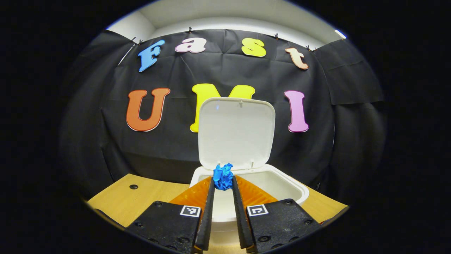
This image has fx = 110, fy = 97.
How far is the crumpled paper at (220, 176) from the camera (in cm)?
13.6
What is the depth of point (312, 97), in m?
0.487
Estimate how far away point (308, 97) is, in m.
0.489
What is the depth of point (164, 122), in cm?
40.8
